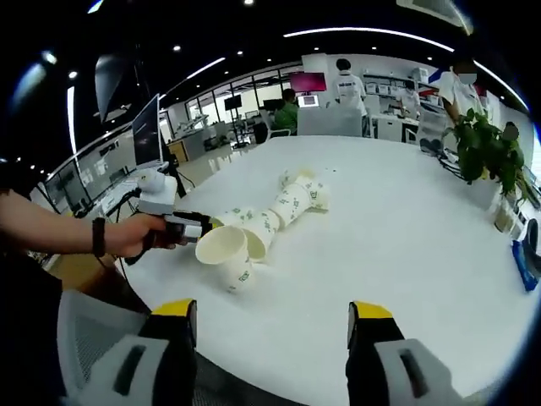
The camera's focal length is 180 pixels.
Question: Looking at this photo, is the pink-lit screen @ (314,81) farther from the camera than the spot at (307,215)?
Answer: Yes

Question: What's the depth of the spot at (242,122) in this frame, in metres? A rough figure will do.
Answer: It's about 4.68 metres away.

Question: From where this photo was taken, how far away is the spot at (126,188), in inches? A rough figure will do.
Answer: I'd estimate 17 inches.

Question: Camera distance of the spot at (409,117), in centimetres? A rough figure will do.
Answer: I'd say 229 centimetres.

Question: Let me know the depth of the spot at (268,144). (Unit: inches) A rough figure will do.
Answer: It's roughly 41 inches from the lens.

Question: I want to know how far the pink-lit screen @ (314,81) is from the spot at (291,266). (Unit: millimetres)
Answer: I'd say 3118 millimetres.

